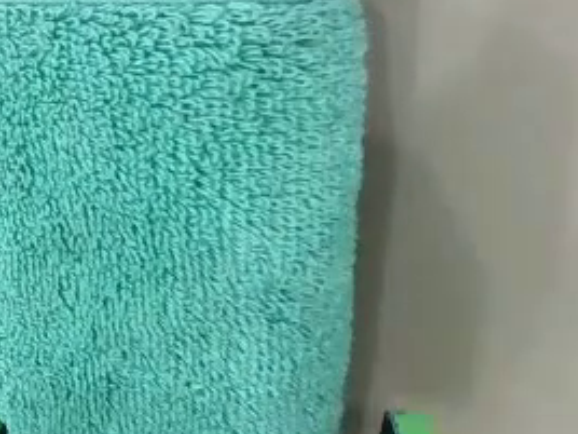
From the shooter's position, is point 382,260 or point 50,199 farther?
point 382,260

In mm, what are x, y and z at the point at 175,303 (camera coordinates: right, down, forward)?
(-19, 15, 131)

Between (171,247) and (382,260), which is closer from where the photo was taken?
(171,247)

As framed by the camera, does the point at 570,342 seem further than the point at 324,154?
Yes

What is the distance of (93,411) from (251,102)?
6.5cm

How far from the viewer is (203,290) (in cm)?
13.0

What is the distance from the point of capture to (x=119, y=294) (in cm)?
13.1

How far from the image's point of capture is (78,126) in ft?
0.411

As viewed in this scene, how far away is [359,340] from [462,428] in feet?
0.096

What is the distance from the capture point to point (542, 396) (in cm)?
15.1

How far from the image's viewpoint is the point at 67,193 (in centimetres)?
12.8

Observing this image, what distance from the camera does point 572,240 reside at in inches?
5.60

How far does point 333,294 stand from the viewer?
0.428 feet

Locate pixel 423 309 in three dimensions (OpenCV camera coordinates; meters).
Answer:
(0.027, 0.018, 0.153)

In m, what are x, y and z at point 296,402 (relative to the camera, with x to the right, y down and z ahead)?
(0.002, 0.032, 0.134)

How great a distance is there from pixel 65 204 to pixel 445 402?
0.086 meters

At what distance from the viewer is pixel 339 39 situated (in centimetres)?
11.8

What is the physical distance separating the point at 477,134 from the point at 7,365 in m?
0.098

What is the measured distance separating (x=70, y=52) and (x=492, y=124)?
76 millimetres

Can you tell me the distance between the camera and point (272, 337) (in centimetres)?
13.1
